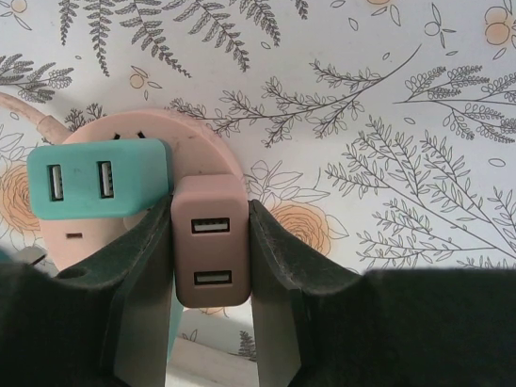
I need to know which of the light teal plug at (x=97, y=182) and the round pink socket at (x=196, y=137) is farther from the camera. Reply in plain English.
In this photo, of the light teal plug at (x=97, y=182) and the round pink socket at (x=196, y=137), the more distant one is the round pink socket.

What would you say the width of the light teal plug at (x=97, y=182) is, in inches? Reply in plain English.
The estimated width of the light teal plug at (x=97, y=182) is 1in.

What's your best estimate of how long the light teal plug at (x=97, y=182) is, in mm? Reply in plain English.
The span of the light teal plug at (x=97, y=182) along its longest direction is 50mm.

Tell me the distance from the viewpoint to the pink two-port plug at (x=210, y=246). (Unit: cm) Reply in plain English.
The distance between the lens and the pink two-port plug at (x=210, y=246) is 12cm.

